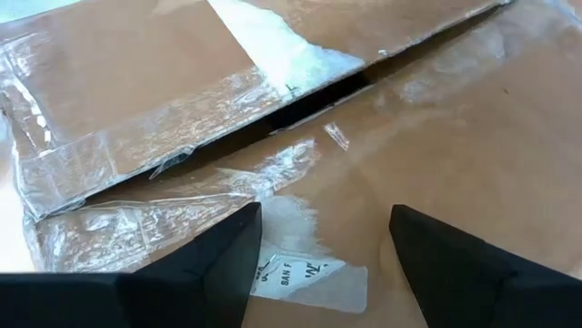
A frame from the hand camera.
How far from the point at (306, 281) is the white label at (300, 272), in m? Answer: 0.003 meters
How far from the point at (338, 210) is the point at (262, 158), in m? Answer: 0.036 meters
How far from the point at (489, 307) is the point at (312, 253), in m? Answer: 0.053 meters
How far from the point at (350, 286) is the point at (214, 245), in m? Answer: 0.051 meters
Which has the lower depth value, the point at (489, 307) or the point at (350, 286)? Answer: the point at (489, 307)
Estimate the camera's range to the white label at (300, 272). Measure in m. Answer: 0.098 meters
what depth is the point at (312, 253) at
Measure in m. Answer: 0.101 meters
